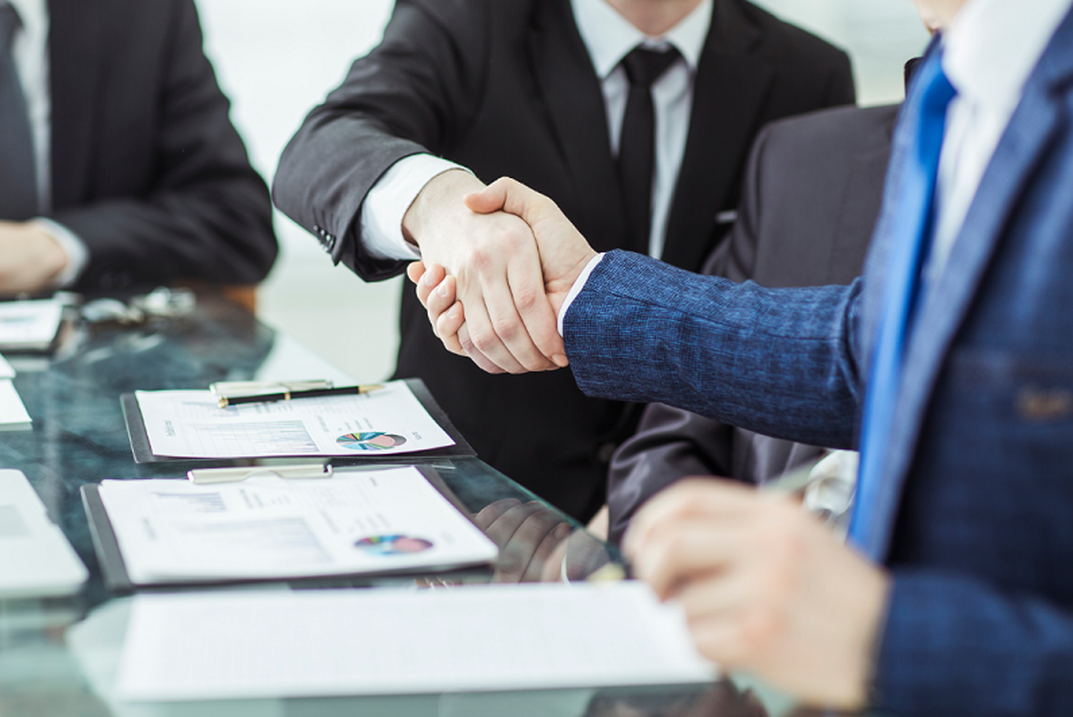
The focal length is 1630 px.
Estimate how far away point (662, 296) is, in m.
1.171
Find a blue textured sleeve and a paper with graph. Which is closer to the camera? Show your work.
Blue textured sleeve: at (720, 349), depth ~ 113.6 cm
Paper with graph: at (289, 528), depth ~ 101.7 cm
Depths: 101.7 < 113.6
Closer to the camera: paper with graph
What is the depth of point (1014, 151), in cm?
82.4
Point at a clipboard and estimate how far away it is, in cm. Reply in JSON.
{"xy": [351, 579], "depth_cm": 96.5}
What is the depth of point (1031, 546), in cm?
83.2
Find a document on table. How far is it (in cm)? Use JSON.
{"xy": [405, 643], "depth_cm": 88.6}
